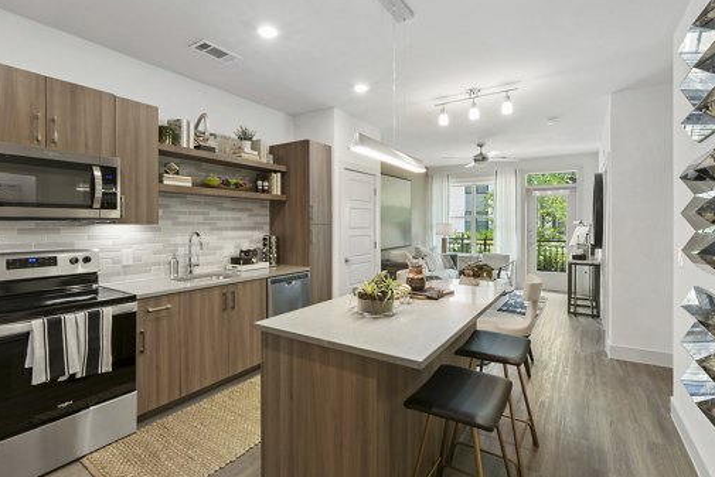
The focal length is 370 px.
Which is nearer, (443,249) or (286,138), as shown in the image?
(286,138)

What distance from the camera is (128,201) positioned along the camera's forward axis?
2.72m

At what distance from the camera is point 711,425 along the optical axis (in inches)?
78.4

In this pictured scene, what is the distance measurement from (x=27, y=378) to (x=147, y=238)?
1.40 meters

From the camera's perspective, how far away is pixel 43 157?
2.25 m

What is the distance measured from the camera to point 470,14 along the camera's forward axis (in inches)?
96.0

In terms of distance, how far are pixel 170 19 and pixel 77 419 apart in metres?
2.63

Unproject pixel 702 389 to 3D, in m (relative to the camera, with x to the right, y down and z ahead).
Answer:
(1.83, 0.80, 2.00)

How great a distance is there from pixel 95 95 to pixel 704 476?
439cm

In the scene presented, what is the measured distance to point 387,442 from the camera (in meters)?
1.55

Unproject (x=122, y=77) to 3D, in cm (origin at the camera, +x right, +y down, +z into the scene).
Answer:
(-195, -134, 298)

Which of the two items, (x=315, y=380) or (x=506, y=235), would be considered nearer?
(x=315, y=380)

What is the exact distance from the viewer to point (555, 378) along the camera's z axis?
3429 mm

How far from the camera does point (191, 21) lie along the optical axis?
8.22 feet

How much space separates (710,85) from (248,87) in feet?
11.5

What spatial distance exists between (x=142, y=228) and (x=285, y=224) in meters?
1.50

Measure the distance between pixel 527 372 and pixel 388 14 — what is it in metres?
3.19

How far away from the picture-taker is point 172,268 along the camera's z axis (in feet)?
10.9

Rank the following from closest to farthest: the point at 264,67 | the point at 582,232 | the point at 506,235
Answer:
the point at 264,67
the point at 582,232
the point at 506,235

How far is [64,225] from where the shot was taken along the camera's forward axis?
8.63 feet

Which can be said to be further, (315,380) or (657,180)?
(657,180)

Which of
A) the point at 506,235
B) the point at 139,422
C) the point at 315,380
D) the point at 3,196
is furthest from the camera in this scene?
the point at 506,235

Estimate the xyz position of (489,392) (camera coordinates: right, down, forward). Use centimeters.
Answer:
(58, 68, 164)
